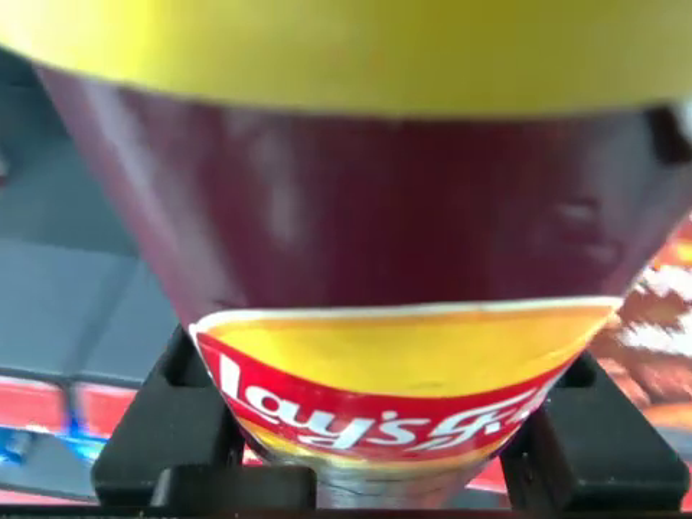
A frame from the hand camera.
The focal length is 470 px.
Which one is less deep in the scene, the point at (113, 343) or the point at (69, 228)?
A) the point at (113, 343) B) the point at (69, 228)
A

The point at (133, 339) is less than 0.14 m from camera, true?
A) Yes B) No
B

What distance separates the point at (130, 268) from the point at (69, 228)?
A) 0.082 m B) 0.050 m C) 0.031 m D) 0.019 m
A

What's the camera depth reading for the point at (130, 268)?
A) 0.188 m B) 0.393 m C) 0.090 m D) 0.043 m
B

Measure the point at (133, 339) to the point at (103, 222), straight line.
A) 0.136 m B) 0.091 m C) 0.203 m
A

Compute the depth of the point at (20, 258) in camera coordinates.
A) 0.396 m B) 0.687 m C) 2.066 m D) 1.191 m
A

